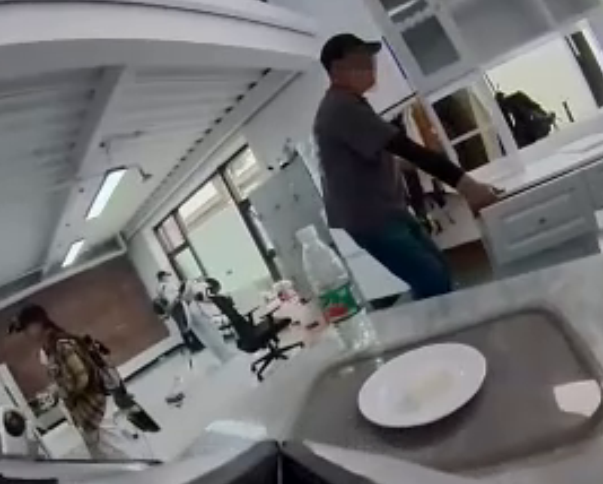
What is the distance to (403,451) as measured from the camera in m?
0.295

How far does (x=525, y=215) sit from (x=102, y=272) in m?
5.517

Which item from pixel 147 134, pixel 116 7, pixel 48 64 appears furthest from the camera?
pixel 147 134

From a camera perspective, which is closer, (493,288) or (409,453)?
(409,453)

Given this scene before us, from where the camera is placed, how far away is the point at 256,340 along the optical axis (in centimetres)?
325.9

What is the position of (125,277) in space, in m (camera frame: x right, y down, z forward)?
(-2.853, 0.538, 5.078)

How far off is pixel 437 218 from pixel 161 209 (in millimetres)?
3976

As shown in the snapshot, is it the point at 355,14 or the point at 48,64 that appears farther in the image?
the point at 355,14

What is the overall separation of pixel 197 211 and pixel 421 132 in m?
3.574

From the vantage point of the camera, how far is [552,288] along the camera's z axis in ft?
1.456

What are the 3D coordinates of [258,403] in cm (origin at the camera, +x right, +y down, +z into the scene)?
(-7.3, 27.9, 54.6)

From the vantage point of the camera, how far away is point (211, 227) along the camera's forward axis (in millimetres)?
4991

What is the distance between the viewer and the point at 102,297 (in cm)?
477.6

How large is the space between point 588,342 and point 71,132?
3385 mm

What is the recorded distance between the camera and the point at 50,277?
14.659 feet

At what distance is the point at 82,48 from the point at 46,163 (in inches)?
68.52

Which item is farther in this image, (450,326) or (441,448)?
(450,326)

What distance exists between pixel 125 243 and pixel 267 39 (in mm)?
4094

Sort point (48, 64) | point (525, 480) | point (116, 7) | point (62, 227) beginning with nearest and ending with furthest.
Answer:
point (525, 480)
point (48, 64)
point (116, 7)
point (62, 227)

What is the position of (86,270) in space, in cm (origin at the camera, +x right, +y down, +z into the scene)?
(-339.5, 40.4, 479.4)

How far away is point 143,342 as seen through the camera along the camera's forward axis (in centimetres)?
490.3

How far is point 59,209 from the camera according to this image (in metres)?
3.637

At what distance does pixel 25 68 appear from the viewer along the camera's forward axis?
137.0 cm
